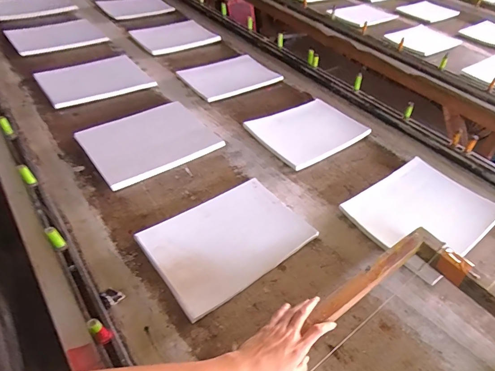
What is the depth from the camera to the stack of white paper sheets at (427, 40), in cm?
141.8
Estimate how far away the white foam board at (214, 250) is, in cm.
61.0
